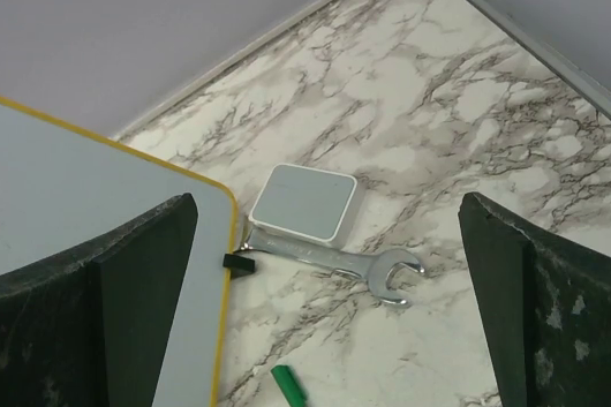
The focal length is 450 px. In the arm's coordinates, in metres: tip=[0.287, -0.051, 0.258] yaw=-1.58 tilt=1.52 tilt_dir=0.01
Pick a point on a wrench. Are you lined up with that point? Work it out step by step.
Wrench: pixel (375, 269)
Going straight down, the gripper lands at: (468, 358)
Gap right in the image ≈ -0.066 m
Gap up in the image ≈ 0.076 m
Image right, in the arm's axes = (cos(yaw), sin(yaw)) = (cos(-1.58), sin(-1.58)) = (-0.009, -1.000)
Image up, in the arm's axes = (-sin(yaw), cos(yaw)) = (1.000, -0.009)
Move = gap right × image right + gap up × image up = -0.066 × (-0.009, -1.000) + 0.076 × (1.000, -0.009) = (0.077, 0.065) m
Goal = tip + move = (0.287, -0.051) + (0.077, 0.065) = (0.364, 0.014) m
Distance to move = √(0.077² + 0.065²) = 0.101 m
Lined up (within 0.02 m)? 0.101 ≥ 0.02, so no
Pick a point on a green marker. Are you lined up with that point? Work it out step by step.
Green marker: pixel (295, 396)
Going straight down, the gripper lands at: (468, 358)
Gap right in the image ≈ -0.137 m
Gap up in the image ≈ -0.017 m
Image right, in the arm's axes = (cos(yaw), sin(yaw)) = (cos(-1.58), sin(-1.58)) = (-0.009, -1.000)
Image up, in the arm's axes = (-sin(yaw), cos(yaw)) = (1.000, -0.009)
Move = gap right × image right + gap up × image up = -0.137 × (-0.009, -1.000) + (-0.017) × (1.000, -0.009) = (-0.016, 0.137) m
Goal = tip + move = (0.287, -0.051) + (-0.016, 0.137) = (0.271, 0.086) m
Distance to move = √((-0.016)² + 0.137²) = 0.138 m
Lined up (within 0.02 m)? 0.138 ≥ 0.02, so no
